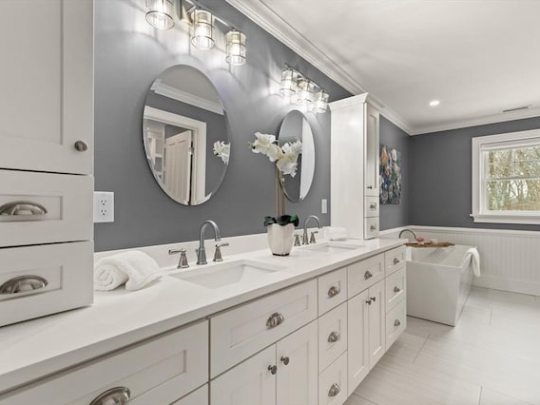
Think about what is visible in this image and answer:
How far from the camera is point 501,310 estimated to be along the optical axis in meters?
3.31

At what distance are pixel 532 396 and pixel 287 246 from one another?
1864 mm

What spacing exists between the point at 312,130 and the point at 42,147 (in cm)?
204

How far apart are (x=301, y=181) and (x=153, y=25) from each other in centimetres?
147

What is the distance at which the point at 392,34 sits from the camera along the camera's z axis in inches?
86.0

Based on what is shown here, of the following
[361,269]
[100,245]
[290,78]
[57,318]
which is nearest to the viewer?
[57,318]

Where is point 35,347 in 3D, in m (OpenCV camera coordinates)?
(-0.48, 0.30, 0.56)

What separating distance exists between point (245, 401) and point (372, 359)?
47.6 inches

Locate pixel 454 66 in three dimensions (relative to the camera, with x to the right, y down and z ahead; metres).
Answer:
(1.78, -1.32, 2.71)

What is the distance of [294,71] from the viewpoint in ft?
6.96

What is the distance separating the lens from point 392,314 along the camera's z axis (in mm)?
2144

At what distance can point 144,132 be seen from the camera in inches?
50.1

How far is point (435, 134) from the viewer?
469cm

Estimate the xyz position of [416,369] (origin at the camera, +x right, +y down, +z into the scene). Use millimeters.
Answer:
(1105, 1256, 2105)

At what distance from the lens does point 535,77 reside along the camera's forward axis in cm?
294

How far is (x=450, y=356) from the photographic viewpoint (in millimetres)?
2276

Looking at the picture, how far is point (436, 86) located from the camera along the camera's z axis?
3.18 meters

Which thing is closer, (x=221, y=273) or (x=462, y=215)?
(x=221, y=273)

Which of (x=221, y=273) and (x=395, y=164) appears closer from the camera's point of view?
(x=221, y=273)

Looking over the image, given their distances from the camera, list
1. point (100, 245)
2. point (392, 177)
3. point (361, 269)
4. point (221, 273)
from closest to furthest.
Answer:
point (100, 245) < point (221, 273) < point (361, 269) < point (392, 177)

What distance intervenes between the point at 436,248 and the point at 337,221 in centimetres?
208

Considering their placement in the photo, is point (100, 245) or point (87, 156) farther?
point (100, 245)

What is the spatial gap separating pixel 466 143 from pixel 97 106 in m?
5.05
